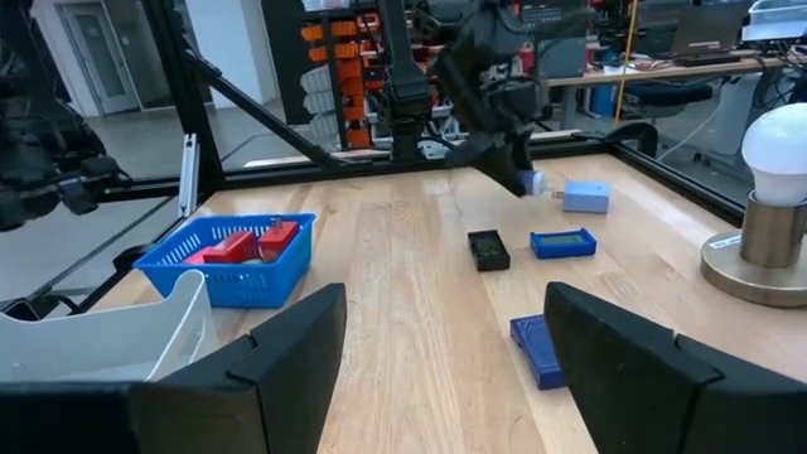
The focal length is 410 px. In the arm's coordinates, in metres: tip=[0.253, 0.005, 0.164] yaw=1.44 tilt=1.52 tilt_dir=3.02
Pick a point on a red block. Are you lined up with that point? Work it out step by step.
Red block: pixel (275, 238)
Where the gripper would land if lowered straight down: below the picture
Error right in the picture ~ -0.154 m
Error up in the picture ~ 0.275 m
Picture right, in the arm's axes = (cos(yaw), sin(yaw)) = (cos(1.44), sin(1.44)) = (0.130, 0.991)
Picture up, in the arm's axes = (-sin(yaw), cos(yaw)) = (-0.991, 0.130)
Move = error right * picture right + error up * picture up = -0.154 * (0.130, 0.991) + 0.275 * (-0.991, 0.130) = (-0.293, -0.117) m
New position = tip + move = (0.253, 0.005) + (-0.293, -0.117) = (-0.040, -0.112) m
Length of the move = sqrt((-0.293)**2 + (-0.117)**2) = 0.315 m
Lined up (within 0.02 m)? 0.315 >= 0.02, so no
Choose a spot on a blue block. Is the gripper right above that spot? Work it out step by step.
Blue block: pixel (527, 328)
Where the gripper would land if lowered straight down: below the picture
Error right in the picture ~ 0.067 m
Error up in the picture ~ 0.165 m
Picture right, in the arm's axes = (cos(yaw), sin(yaw)) = (cos(1.44), sin(1.44)) = (0.130, 0.991)
Picture up, in the arm's axes = (-sin(yaw), cos(yaw)) = (-0.991, 0.130)
Move = error right * picture right + error up * picture up = 0.067 * (0.130, 0.991) + 0.165 * (-0.991, 0.130) = (-0.155, 0.088) m
New position = tip + move = (0.253, 0.005) + (-0.155, 0.088) = (0.098, 0.093) m
Length of the move = sqrt((-0.155)**2 + 0.088**2) = 0.178 m
Lined up (within 0.02 m)? 0.178 >= 0.02, so no
